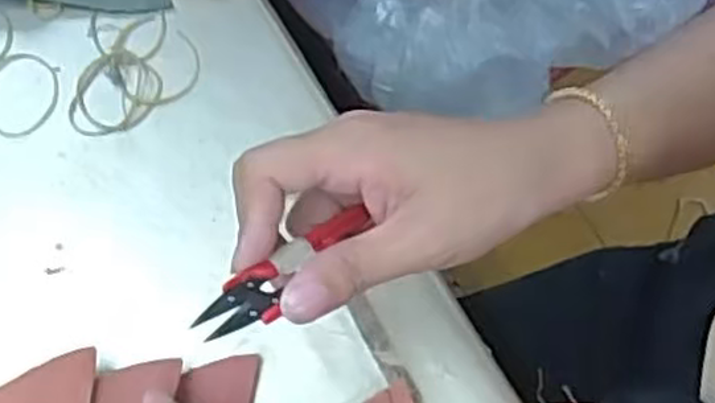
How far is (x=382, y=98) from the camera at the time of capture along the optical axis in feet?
2.19

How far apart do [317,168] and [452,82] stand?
0.34 m

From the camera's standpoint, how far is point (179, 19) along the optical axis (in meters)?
0.54

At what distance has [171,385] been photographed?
0.45m

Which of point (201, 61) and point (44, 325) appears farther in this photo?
point (201, 61)

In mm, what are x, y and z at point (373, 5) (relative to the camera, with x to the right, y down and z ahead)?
(11, -140, 665)

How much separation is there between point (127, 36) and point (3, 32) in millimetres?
73

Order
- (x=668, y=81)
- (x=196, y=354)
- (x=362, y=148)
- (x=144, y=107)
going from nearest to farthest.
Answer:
(x=362, y=148) < (x=668, y=81) < (x=196, y=354) < (x=144, y=107)

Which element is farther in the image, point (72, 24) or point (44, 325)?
point (72, 24)

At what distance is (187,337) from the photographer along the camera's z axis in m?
0.47

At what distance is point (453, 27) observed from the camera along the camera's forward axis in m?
0.64

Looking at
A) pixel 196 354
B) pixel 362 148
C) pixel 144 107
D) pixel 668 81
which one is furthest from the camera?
pixel 144 107

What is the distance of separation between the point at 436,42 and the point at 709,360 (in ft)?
0.97

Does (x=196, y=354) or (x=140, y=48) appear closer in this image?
(x=196, y=354)

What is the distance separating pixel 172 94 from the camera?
20.64 inches

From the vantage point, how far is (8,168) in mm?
500

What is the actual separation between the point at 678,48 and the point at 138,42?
0.974 ft

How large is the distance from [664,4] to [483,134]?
1.321 feet

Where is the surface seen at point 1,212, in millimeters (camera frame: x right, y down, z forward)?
(-193, 6, 493)

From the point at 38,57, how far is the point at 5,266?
0.409 ft

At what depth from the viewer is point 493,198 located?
336mm

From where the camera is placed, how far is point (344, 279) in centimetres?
33.0

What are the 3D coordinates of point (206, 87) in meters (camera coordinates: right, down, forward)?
(-0.086, -0.065, 0.527)
